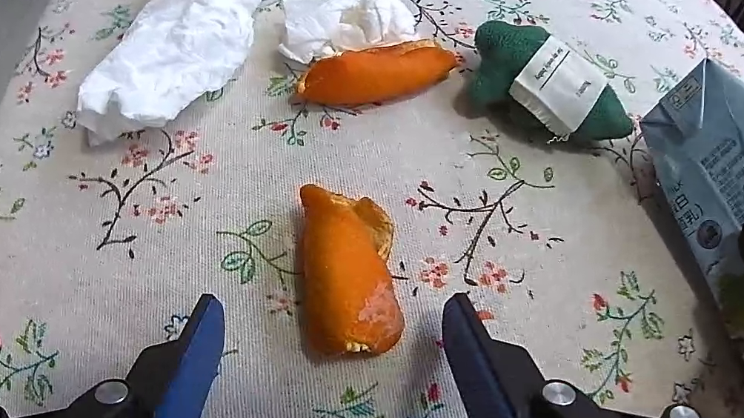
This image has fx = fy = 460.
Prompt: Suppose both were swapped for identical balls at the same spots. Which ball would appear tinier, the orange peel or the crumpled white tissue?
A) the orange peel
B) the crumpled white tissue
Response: B

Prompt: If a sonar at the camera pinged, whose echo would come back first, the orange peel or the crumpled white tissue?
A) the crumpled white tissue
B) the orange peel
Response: B

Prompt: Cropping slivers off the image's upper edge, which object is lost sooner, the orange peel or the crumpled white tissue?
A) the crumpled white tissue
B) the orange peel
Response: A

